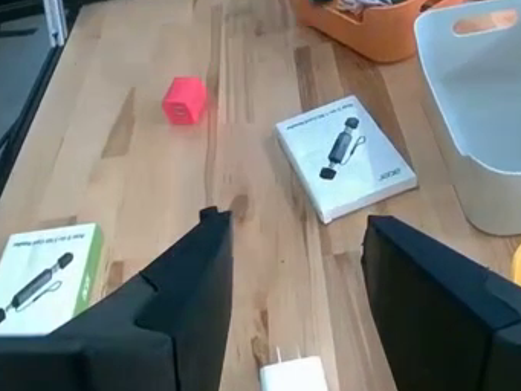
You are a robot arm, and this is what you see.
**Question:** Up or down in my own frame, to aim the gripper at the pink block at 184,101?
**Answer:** down

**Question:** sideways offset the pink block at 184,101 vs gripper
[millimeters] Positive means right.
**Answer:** -82

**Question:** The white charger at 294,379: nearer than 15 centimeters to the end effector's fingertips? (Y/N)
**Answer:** N

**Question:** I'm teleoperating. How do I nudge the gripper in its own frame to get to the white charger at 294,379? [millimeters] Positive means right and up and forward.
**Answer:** 11, -176, 127

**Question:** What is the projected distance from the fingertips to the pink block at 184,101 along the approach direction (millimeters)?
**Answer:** 375

